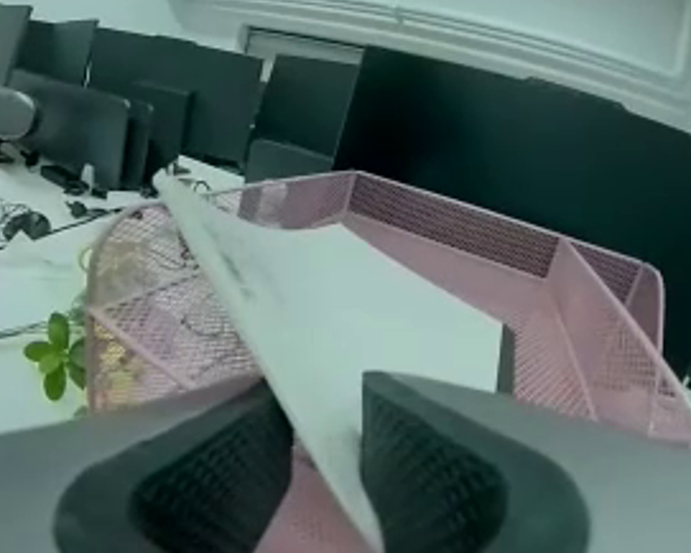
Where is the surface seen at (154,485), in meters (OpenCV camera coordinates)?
(-0.034, 0.039, 0.065)

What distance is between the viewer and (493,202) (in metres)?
0.435

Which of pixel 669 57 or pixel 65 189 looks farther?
pixel 669 57

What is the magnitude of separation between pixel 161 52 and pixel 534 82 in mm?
1025

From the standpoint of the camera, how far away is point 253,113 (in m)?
1.040

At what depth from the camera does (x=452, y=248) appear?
38.2 centimetres

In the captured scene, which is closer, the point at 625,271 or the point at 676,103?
the point at 625,271

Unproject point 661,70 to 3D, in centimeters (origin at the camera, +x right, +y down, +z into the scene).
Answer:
(244.9, -140.5, 216.0)

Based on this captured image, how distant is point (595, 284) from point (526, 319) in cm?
7.3

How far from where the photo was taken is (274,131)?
101.3 cm

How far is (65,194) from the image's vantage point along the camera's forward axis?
813 millimetres

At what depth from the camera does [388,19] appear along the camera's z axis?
2758mm

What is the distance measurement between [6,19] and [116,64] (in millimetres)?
350

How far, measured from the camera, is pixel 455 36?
8.863 feet

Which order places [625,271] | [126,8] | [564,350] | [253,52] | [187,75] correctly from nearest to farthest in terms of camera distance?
[564,350] → [625,271] → [187,75] → [126,8] → [253,52]

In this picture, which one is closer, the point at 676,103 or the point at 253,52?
the point at 676,103

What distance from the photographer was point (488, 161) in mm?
424

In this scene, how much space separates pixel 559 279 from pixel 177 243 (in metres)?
0.305

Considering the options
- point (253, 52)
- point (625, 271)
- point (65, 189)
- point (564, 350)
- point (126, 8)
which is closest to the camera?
point (564, 350)

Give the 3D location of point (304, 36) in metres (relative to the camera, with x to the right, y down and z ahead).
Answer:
(-0.423, -2.456, 3.439)

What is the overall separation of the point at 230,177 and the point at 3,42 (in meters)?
0.871

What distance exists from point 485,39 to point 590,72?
928mm

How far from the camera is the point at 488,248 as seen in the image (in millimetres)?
370
